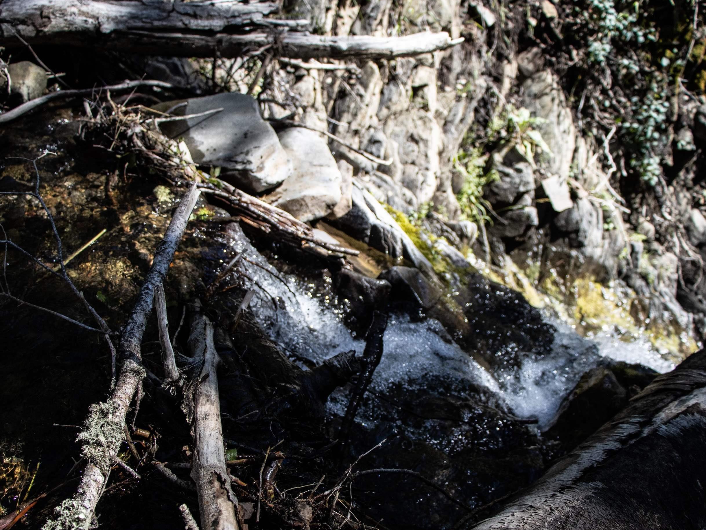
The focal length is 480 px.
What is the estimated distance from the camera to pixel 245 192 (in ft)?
11.9

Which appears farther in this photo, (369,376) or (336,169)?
(336,169)

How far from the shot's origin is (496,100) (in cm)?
653

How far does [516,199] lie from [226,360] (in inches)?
201

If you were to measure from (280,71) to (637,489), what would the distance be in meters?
4.64

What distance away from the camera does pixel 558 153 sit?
22.0ft

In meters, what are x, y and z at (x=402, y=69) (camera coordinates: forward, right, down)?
(5.76, 0.59, -2.33)

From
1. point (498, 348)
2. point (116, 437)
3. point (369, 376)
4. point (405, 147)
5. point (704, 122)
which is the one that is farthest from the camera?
point (704, 122)

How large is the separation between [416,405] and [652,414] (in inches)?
46.5

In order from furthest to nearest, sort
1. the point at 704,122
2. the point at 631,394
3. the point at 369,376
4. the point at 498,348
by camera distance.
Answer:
the point at 704,122 → the point at 498,348 → the point at 631,394 → the point at 369,376

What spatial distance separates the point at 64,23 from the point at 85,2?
217mm

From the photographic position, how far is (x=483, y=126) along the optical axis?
257 inches

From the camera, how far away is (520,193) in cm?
621

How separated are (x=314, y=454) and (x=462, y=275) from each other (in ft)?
9.96

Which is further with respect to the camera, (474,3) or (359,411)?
(474,3)

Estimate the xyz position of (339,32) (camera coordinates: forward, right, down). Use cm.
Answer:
(534, -14, -256)

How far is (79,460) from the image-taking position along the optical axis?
4.62 ft

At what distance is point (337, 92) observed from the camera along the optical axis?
212 inches

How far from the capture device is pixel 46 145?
3.43 meters

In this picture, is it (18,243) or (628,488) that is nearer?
(628,488)

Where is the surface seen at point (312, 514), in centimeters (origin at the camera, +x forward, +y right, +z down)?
(149, -12, 77)

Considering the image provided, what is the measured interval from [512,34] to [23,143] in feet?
19.8

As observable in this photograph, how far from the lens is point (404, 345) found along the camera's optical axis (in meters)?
3.27
